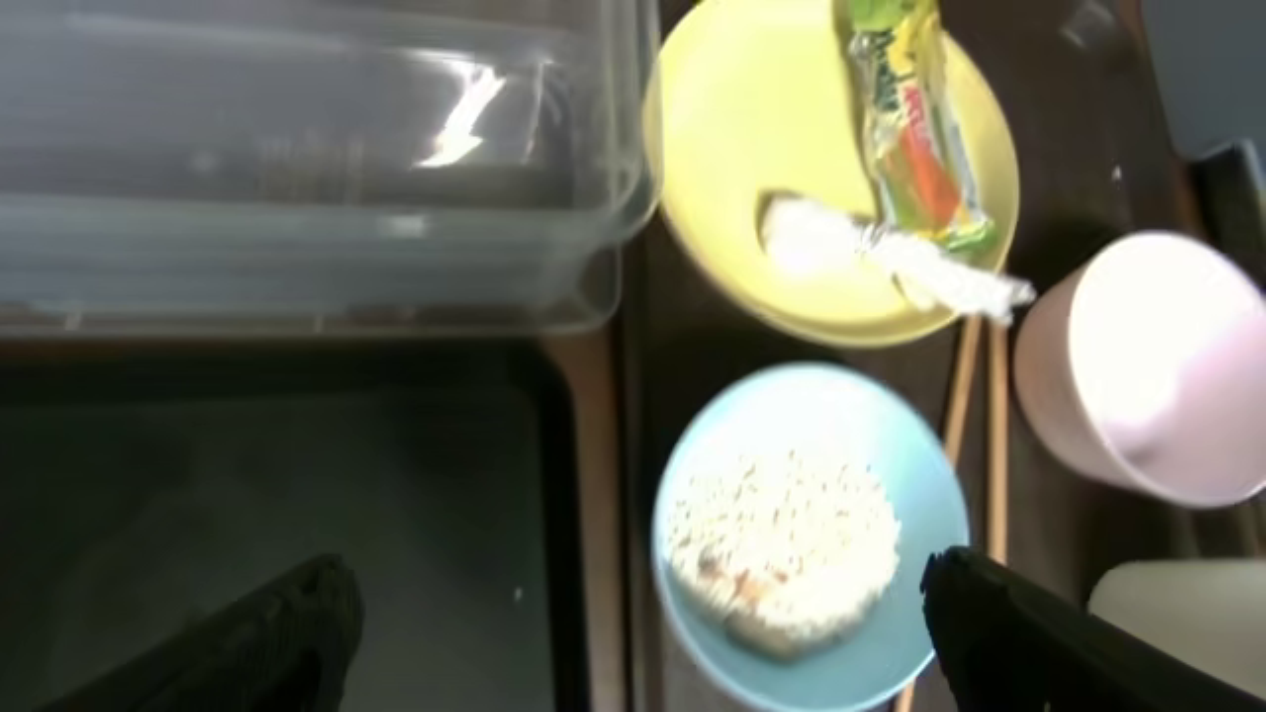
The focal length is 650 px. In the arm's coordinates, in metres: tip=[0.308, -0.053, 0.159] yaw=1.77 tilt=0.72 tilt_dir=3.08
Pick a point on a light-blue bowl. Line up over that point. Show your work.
Light-blue bowl: pixel (815, 398)
Spot straight below the gripper: (542, 537)
Offset right in the image ≈ 0.104 m
Offset up in the image ≈ 0.055 m
Image right, in the arm's axes = (cos(yaw), sin(yaw)) = (cos(1.77), sin(1.77)) = (-0.198, 0.980)
Image up, in the arm's axes = (-sin(yaw), cos(yaw)) = (-0.980, -0.198)
Move = offset right * image right + offset up * image up = 0.104 * (-0.198, 0.980) + 0.055 * (-0.980, -0.198) = (-0.074, 0.091) m
Goal = tip + move = (0.308, -0.053) + (-0.074, 0.091) = (0.234, 0.038) m
Distance to move = sqrt((-0.074)^2 + 0.091^2) = 0.117 m
Lined up to begin with (within 0.02 m)? 0.117 >= 0.02, so no
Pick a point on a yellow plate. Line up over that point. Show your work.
Yellow plate: pixel (754, 76)
Spot straight below the gripper: (542, 537)
Offset right in the image ≈ 0.092 m
Offset up in the image ≈ 0.215 m
Image right, in the arm's axes = (cos(yaw), sin(yaw)) = (cos(1.77), sin(1.77)) = (-0.198, 0.980)
Image up, in the arm's axes = (-sin(yaw), cos(yaw)) = (-0.980, -0.198)
Move = offset right * image right + offset up * image up = 0.092 * (-0.198, 0.980) + 0.215 * (-0.980, -0.198) = (-0.229, 0.048) m
Goal = tip + move = (0.308, -0.053) + (-0.229, 0.048) = (0.079, -0.005) m
Distance to move = sqrt((-0.229)^2 + 0.048^2) = 0.234 m
Lined up to begin with (within 0.02 m)? 0.234 >= 0.02, so no
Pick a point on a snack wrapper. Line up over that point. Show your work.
Snack wrapper: pixel (912, 141)
Spot straight below the gripper: (542, 537)
Offset right in the image ≈ 0.166 m
Offset up in the image ≈ 0.182 m
Image right, in the arm's axes = (cos(yaw), sin(yaw)) = (cos(1.77), sin(1.77)) = (-0.198, 0.980)
Image up, in the arm's axes = (-sin(yaw), cos(yaw)) = (-0.980, -0.198)
Move = offset right * image right + offset up * image up = 0.166 * (-0.198, 0.980) + 0.182 * (-0.980, -0.198) = (-0.211, 0.127) m
Goal = tip + move = (0.308, -0.053) + (-0.211, 0.127) = (0.097, 0.074) m
Distance to move = sqrt((-0.211)^2 + 0.127^2) = 0.246 m
Lined up to begin with (within 0.02 m)? 0.246 >= 0.02, so no
